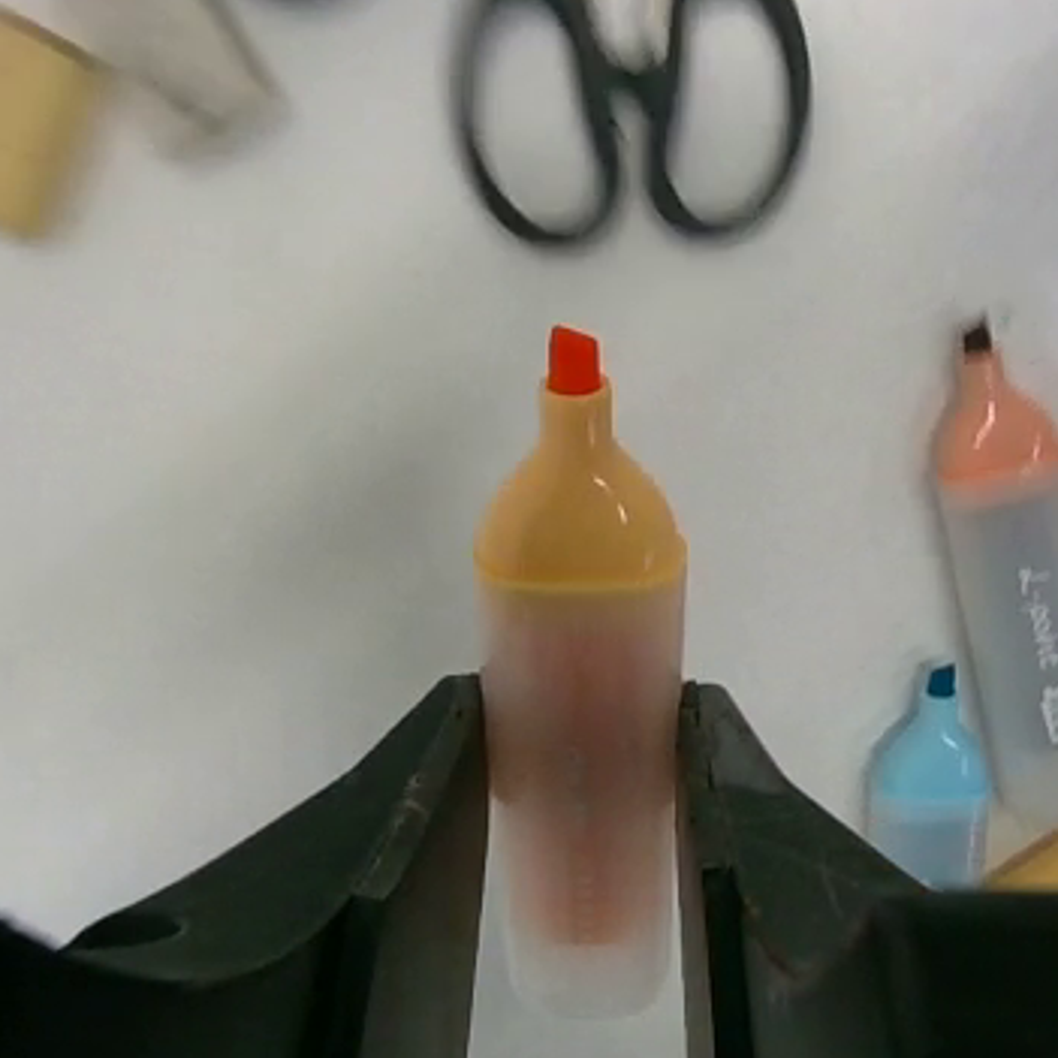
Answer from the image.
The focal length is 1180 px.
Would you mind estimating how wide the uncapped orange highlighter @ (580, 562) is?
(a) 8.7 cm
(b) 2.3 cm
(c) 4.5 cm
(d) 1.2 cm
b
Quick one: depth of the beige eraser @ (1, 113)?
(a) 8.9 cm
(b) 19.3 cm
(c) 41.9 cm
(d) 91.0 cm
b
